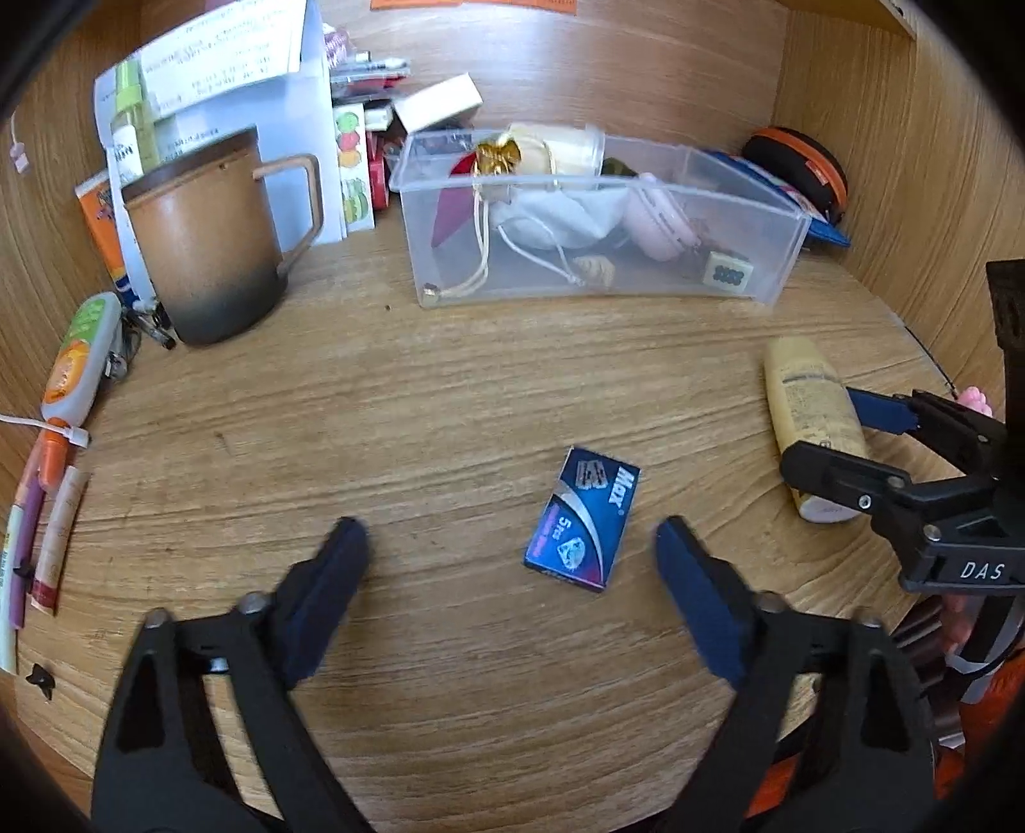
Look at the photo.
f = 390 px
The blue box is roughly 27 mm across.
The actual distance between the blue box located at (574,544) and the brown mug located at (218,267) is close to 217 mm.
